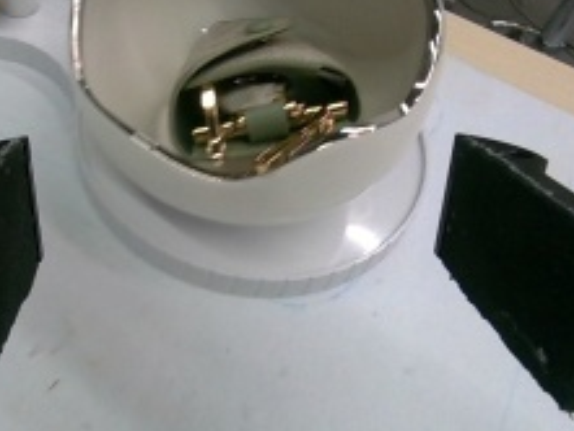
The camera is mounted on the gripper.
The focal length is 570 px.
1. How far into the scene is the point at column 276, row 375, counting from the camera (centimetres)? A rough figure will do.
I'd estimate 22 cm.
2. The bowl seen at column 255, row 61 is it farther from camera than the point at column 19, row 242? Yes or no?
Yes.
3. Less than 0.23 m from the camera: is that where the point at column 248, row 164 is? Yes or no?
Yes.
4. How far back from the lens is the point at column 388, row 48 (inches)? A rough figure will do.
Approximately 8 in.
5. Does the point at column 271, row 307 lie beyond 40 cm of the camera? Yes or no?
No.
